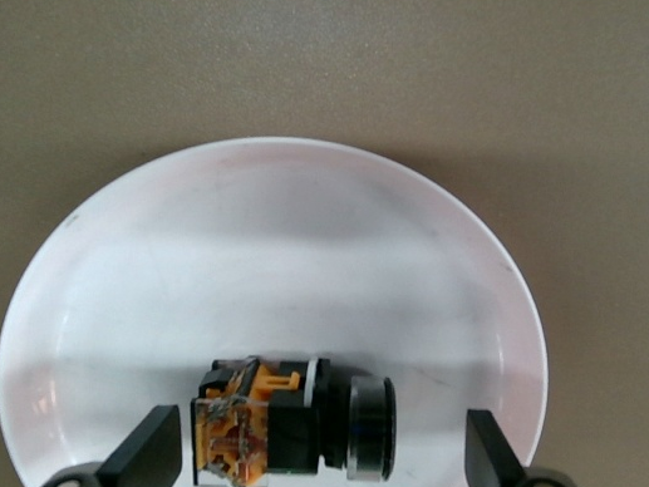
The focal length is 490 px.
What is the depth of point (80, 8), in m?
0.147
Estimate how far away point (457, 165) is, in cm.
16.8
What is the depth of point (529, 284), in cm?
18.2
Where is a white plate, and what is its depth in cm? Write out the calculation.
Pixel: (276, 247)
Edge pixels: (0, 340), (542, 340)
Size in pixels = 542 − 0 = 542 px
Real size ≈ 17.6 cm
Distance from the camera = focal length × real size / size in pixels = 490 × 17.6 / 542 = 15.9 cm
